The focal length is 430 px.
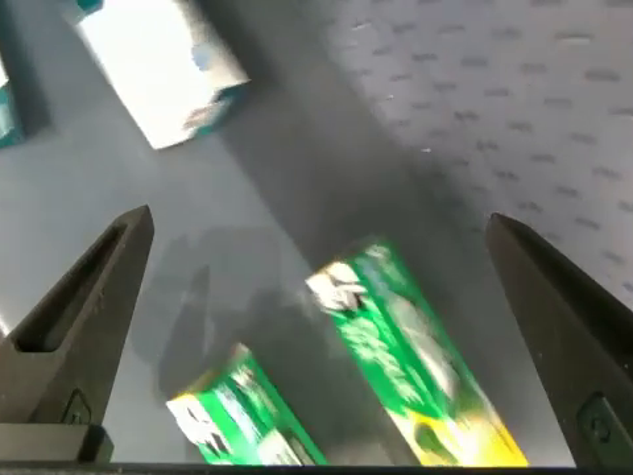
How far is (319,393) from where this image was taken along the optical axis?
0.255 meters

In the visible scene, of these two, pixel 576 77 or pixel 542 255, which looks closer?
pixel 542 255

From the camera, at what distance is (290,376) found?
0.250m

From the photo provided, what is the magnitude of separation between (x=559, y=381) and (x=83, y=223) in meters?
0.221

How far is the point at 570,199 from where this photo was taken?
278 mm

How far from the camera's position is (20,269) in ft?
0.659

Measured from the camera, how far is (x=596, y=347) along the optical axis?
0.081m

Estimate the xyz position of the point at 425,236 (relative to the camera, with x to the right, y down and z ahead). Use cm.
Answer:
(8.1, 0.0, 33.0)

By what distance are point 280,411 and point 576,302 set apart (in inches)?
5.45

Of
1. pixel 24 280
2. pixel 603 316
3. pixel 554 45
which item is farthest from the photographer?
pixel 554 45

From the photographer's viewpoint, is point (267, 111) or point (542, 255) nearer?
point (542, 255)

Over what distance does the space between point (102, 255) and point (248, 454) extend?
0.123 m

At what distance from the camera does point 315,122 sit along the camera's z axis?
31.6cm

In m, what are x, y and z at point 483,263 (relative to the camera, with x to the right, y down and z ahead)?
(0.131, 0.020, 0.345)

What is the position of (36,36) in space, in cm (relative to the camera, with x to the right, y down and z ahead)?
(-16.4, -11.8, 24.0)

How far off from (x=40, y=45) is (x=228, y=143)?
12.1cm

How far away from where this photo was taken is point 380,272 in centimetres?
24.2

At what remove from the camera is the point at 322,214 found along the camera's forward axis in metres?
0.295

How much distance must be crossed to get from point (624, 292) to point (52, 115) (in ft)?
1.189

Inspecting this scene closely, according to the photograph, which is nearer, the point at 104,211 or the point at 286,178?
the point at 104,211

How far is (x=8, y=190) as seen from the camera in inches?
8.23

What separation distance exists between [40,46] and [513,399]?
0.389m

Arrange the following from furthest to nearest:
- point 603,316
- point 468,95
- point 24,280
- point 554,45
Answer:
point 468,95
point 554,45
point 24,280
point 603,316
